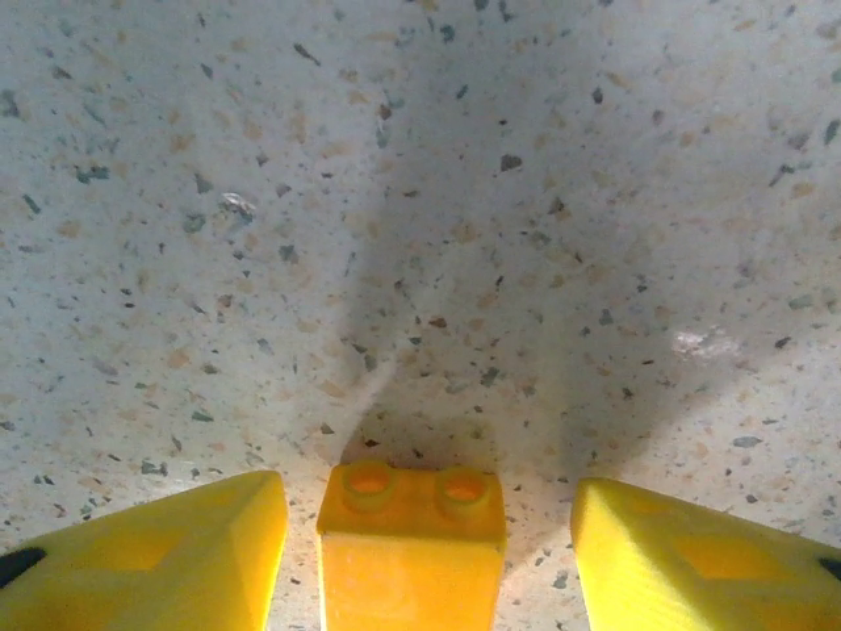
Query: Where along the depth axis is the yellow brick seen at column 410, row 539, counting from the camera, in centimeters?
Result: That's 8 centimeters.
